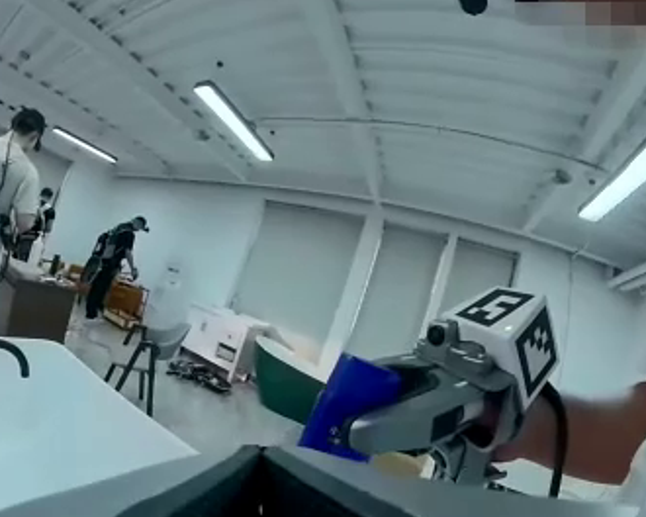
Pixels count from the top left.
**Please tell me the depth of pixel (77, 320) as seen from the camera.**
3.15 meters

**How far apart are pixel (42, 100) and pixel (249, 367) in real space, point to point?**
4.88 meters

**From the camera, how far is pixel (249, 367)?**
3.68 meters

